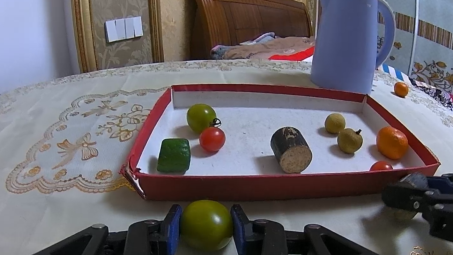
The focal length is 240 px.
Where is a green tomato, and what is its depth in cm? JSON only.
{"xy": [207, 224], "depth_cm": 13.0}
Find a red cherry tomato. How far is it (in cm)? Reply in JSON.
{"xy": [212, 139], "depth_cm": 23.8}
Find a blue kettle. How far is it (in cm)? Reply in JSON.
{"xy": [350, 40], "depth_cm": 37.3}
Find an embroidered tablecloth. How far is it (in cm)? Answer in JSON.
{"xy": [48, 138], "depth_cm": 28.7}
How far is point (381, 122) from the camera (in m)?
0.28
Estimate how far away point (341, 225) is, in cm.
16.3
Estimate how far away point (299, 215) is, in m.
0.18
